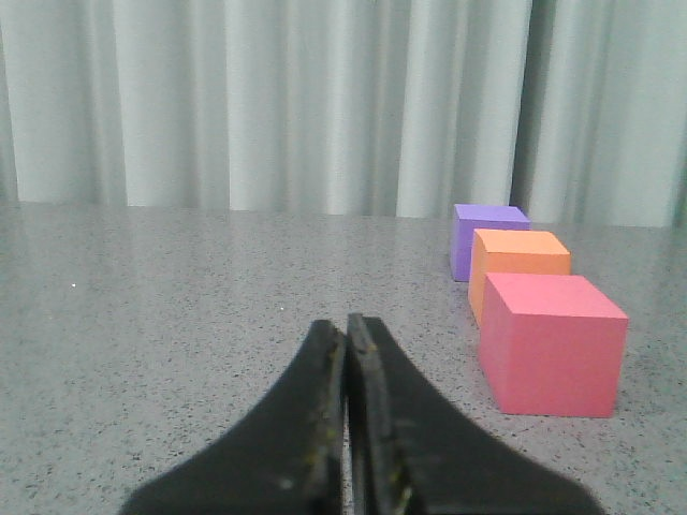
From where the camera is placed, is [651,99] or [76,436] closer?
[76,436]

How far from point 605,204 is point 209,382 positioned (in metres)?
0.611

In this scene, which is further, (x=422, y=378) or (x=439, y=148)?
(x=439, y=148)

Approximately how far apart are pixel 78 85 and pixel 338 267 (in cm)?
47.2

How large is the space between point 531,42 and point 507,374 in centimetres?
52.6

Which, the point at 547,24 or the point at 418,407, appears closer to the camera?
the point at 418,407

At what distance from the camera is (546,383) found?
28.6 cm

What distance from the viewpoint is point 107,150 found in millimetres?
736

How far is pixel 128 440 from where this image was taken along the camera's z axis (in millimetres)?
265

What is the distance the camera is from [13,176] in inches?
29.15

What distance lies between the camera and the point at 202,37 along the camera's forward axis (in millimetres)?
702

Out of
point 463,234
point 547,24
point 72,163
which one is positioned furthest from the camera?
point 72,163

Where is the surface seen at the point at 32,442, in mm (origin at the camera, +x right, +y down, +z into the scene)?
(-154, 103, 261)

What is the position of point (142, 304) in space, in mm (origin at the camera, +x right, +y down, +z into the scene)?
(-162, 56, 423)

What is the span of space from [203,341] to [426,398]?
1.002 feet

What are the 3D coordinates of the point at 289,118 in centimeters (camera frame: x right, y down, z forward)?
(-7.6, -15.9, 72.6)

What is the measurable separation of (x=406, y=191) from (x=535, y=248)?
342 mm

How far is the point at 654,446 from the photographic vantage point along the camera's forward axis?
270 millimetres

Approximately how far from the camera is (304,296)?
1.456 feet

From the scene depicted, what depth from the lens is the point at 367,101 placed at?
0.703m

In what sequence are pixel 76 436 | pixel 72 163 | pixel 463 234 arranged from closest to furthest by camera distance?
pixel 76 436, pixel 463 234, pixel 72 163

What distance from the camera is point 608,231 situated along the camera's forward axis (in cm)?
67.0

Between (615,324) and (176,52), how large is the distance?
632 mm
